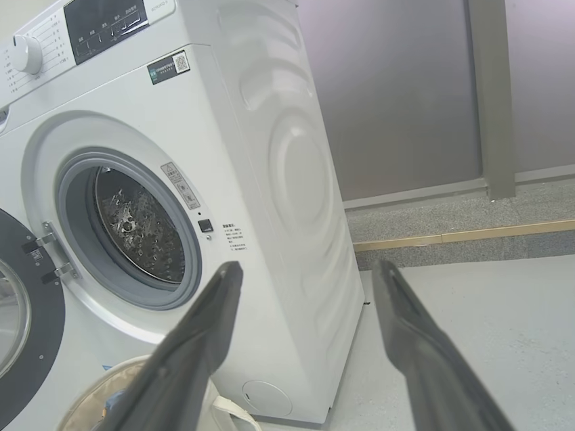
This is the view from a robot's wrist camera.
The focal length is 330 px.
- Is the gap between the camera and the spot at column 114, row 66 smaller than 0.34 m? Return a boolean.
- False
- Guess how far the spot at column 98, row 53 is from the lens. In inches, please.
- 18.9 in
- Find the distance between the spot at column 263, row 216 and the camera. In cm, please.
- 53.0 cm
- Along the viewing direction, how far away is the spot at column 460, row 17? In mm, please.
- 1106 mm
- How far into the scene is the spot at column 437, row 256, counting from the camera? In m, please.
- 1.061 m
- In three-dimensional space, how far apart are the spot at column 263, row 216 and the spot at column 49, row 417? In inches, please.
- 36.7 in
